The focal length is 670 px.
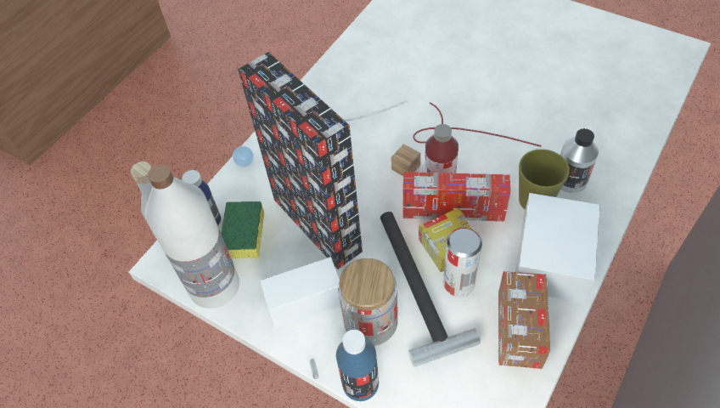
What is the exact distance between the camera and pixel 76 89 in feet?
8.031

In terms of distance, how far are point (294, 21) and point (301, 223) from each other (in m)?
1.812

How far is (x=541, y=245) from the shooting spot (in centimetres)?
105.7

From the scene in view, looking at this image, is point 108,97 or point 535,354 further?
point 108,97

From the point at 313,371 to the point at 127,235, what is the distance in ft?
4.508

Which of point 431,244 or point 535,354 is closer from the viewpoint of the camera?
point 535,354

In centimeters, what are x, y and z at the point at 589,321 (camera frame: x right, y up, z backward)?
(66.7, -34.2, -193.5)

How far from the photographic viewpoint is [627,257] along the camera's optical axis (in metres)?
2.050

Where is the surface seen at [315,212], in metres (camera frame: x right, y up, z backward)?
(-0.071, -0.014, -1.059)

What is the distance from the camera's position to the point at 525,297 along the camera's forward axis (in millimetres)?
1015

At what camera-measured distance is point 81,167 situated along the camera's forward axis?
7.827 ft

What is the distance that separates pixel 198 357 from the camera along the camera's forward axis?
194.1 centimetres

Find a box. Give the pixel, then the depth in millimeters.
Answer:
[305, 157], 944 millimeters

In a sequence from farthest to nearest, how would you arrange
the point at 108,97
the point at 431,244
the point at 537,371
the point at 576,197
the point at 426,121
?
the point at 108,97
the point at 426,121
the point at 576,197
the point at 431,244
the point at 537,371

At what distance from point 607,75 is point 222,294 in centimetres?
88.8

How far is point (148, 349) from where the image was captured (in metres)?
1.964

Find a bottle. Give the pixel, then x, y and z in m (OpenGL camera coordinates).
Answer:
(190, 239), at (-0.241, -0.050, -0.947)

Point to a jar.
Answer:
(369, 299)

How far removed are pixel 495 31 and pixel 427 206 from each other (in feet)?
1.719

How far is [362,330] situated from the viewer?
1.007 m
